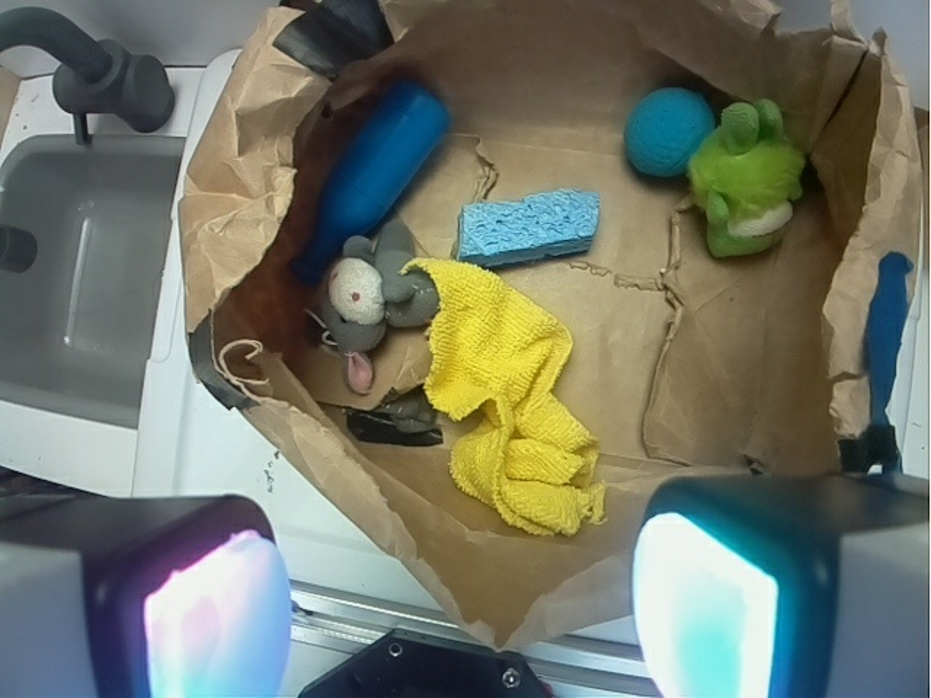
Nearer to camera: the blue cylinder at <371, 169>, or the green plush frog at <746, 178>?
the green plush frog
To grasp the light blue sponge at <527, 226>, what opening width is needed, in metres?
0.030 metres
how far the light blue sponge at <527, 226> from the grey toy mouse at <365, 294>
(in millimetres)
81 millimetres
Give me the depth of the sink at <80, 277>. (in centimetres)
36.3 centimetres
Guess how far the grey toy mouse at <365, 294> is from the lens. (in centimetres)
20.6 centimetres
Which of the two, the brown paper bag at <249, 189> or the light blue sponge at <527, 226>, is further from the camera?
the light blue sponge
